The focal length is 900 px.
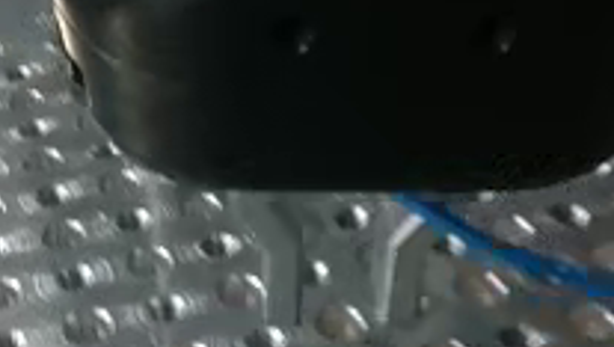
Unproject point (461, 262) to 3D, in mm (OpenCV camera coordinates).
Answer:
(30, 17, 175)

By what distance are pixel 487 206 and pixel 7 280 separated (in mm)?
98

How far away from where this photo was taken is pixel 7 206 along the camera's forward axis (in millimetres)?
187

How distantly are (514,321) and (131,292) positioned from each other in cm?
7.0

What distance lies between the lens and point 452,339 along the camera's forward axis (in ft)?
0.52

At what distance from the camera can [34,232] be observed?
0.592 ft

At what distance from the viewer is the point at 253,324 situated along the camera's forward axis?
0.16m

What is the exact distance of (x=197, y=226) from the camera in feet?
0.60

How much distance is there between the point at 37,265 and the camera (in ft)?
0.56

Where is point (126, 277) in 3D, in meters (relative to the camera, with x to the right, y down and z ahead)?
(-0.035, 0.020, 0.170)

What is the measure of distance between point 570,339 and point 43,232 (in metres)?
0.10

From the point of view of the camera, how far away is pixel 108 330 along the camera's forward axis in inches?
6.23

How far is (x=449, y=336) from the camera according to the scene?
15.8 centimetres

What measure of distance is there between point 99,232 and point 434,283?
0.222ft

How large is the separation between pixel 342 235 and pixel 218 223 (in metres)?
0.03

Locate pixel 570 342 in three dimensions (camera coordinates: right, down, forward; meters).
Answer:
(0.046, 0.030, 0.158)

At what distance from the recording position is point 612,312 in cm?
16.4

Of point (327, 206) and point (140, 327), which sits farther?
point (327, 206)

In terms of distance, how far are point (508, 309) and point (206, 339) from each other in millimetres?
55
